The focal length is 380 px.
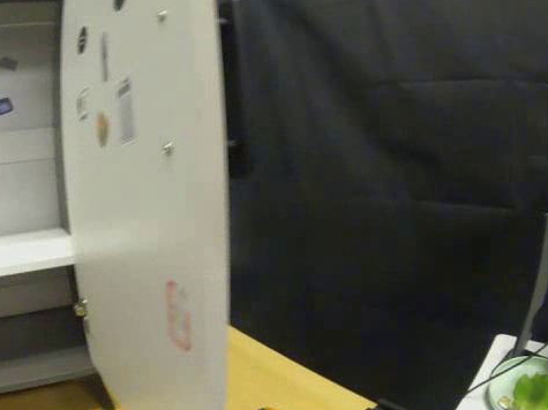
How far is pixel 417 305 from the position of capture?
0.982 meters

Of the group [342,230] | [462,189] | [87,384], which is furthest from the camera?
[342,230]

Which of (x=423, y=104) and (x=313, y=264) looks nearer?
(x=423, y=104)

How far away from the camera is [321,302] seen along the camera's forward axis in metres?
1.204

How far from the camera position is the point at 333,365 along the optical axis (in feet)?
3.836

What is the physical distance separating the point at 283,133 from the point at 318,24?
1.483ft

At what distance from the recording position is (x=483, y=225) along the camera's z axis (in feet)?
2.801

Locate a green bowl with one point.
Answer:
[532,393]

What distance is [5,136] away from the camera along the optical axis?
1.948ft

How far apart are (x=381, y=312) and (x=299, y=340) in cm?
36.6

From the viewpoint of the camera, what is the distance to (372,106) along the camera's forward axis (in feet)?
3.402

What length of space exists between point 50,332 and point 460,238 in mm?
963

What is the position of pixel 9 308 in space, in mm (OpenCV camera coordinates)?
(-523, 226, 595)

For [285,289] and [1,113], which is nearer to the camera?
[1,113]

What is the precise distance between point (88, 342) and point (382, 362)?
0.902m

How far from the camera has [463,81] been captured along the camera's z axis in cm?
84.3

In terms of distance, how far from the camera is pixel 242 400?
0.584m

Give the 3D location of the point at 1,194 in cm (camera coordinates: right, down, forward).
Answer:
(-51.6, -4.5, 59.6)
